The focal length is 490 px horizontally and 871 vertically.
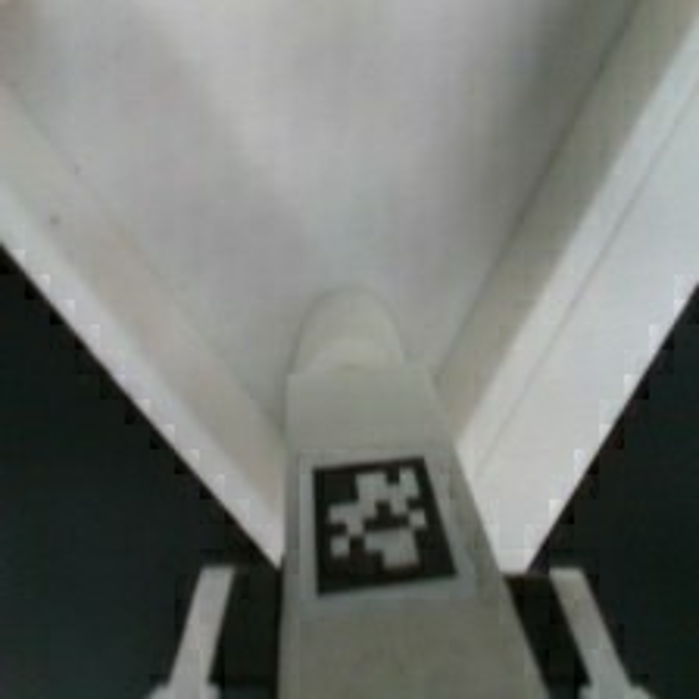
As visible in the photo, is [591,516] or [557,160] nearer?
[557,160]

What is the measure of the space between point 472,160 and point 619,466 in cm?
7.3

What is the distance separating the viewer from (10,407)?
0.14 m

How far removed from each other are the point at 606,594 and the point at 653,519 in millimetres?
20

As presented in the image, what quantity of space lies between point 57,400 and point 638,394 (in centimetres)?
17.2

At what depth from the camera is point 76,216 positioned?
0.409 ft

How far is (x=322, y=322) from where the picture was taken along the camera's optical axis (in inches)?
5.27

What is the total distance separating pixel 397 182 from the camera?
0.14 metres

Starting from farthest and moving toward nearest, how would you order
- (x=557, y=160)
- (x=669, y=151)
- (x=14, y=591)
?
1. (x=14, y=591)
2. (x=557, y=160)
3. (x=669, y=151)

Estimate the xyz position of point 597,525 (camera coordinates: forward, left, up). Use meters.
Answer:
(0.158, -0.077, -0.033)

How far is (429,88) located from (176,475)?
9.7 cm

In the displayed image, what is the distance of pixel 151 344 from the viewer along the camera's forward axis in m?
0.12

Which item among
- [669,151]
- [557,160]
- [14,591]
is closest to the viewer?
[669,151]

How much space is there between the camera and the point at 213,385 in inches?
5.28

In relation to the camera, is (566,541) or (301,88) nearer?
(301,88)

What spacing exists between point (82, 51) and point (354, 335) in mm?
80

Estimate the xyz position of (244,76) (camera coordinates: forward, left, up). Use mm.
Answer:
(128, 28, 39)

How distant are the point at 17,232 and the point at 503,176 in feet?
0.40

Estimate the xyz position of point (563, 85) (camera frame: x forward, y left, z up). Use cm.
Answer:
(13.1, -5.5, 3.9)

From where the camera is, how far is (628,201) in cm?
11.1

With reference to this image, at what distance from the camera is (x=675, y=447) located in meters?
0.15

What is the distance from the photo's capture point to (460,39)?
12.9cm
